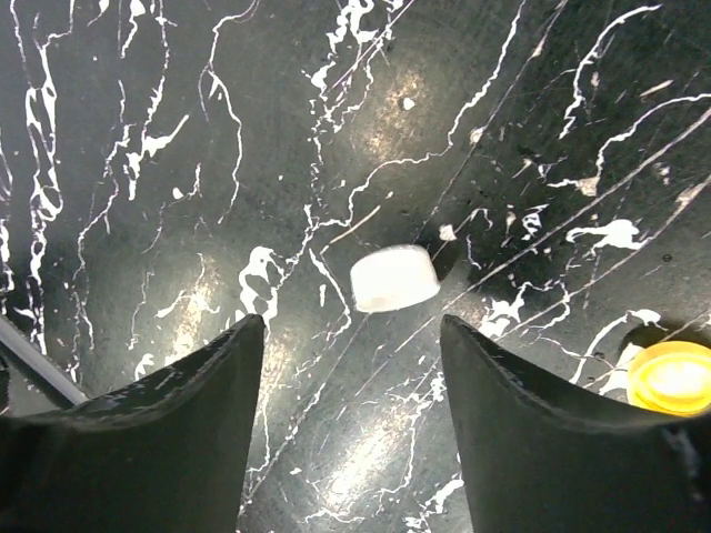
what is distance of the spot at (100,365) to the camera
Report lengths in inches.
Around 11.8 in.

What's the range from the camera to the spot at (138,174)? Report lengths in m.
Around 0.224 m.

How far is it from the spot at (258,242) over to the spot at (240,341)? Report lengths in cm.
Around 9.3 cm.

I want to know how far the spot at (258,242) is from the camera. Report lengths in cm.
Around 20.4 cm.

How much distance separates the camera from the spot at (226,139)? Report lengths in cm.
Around 19.3 cm.

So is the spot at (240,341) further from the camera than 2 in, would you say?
Yep.

